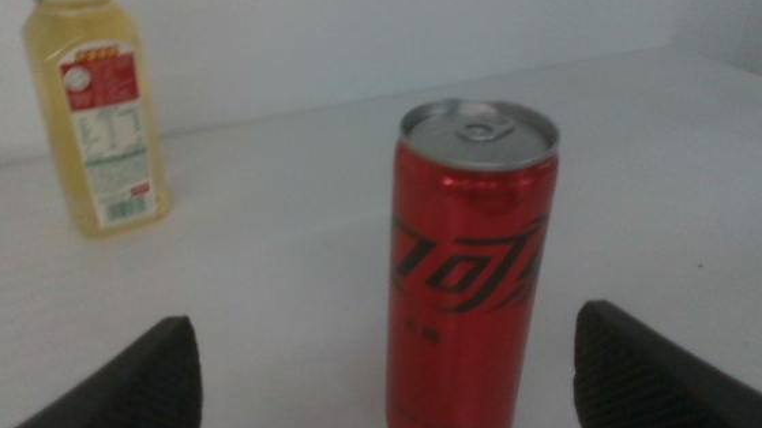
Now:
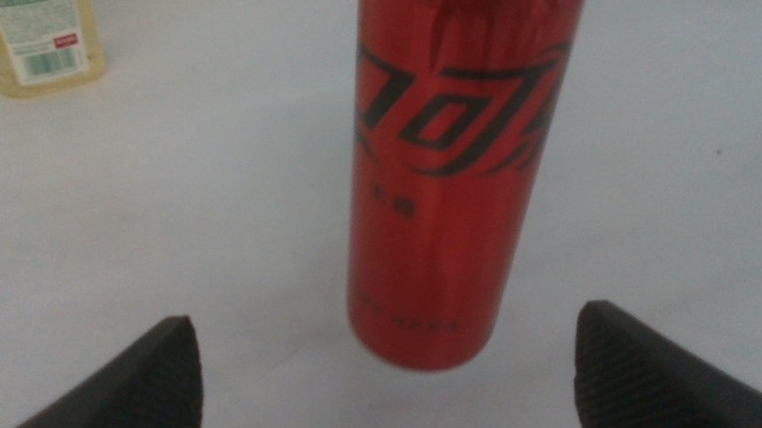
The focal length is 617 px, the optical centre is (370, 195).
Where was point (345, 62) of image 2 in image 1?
[371, 193]
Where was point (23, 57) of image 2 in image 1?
[105, 206]
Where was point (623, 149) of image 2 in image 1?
[618, 267]
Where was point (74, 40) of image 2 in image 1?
[146, 188]
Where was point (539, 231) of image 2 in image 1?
[546, 344]
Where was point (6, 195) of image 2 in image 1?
[94, 325]
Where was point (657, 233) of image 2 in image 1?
hidden
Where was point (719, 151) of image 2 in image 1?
[702, 267]
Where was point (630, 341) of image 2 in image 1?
on the gripper
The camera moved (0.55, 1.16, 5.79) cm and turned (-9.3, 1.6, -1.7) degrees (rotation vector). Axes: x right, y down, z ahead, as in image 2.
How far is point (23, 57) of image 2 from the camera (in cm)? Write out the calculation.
Match in image 1: (105, 206)
Lens distortion: small
Without the rotation = (105, 206) rotated by (9.3, -1.6, 1.7) degrees = (82, 96)
Disparity in x = 82 - 23 = 59 px
Pixels from centre = 82 - 370 = -288 px
Depth = (focal length × move right - pixels from centre × move ahead) / disparity = (617 × 0.55 - (-288) × 5.79) / 59 = (339.35 - (-1667.52)) / 59 = 2006.87 / 59 = 34.0 cm
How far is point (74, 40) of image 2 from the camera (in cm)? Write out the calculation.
Match in image 1: (146, 188)
Lens distortion: small
Without the rotation = (146, 188) rotated by (9.3, -1.6, 1.7) degrees = (124, 79)
Disparity in x = 124 - 74 = 50 px
Pixels from centre = 124 - 370 = -246 px
Depth = (focal length × move right - pixels from centre × move ahead) / disparity = (617 × 0.55 - (-246) × 5.79) / 50 = (339.35 - (-1424.34)) / 50 = 1763.69 / 50 = 35.3 cm
